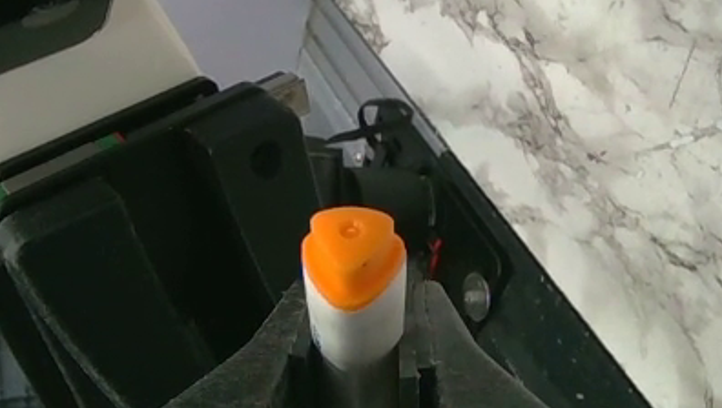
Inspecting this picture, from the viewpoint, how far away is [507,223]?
476mm

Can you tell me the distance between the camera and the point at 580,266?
41.3 cm

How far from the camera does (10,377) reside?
2.391m

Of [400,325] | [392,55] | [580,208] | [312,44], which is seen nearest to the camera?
[400,325]

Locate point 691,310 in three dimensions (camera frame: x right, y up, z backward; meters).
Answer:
(0.148, -0.048, -0.344)

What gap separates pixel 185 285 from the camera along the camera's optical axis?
166mm

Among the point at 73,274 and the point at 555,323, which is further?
the point at 555,323

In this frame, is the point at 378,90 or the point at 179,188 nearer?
the point at 179,188

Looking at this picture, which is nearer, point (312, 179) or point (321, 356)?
point (321, 356)

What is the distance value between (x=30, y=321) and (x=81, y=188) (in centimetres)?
3.7

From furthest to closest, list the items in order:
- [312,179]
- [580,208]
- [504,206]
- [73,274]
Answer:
[504,206] > [580,208] > [312,179] > [73,274]

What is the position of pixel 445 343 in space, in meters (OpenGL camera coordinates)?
(0.012, -0.019, -0.107)

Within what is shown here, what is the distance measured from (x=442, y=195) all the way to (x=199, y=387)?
444 millimetres

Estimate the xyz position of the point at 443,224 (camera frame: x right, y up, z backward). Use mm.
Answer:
(56, -14, -531)

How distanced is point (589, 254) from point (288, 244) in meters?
0.276

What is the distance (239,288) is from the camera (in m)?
0.170

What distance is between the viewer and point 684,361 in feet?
1.146

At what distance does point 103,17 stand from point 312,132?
0.609 m

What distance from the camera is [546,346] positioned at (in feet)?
1.447

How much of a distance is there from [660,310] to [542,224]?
9.6 cm

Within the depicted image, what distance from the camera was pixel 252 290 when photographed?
16.7cm

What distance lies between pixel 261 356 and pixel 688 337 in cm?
29.3

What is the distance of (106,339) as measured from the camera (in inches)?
5.78
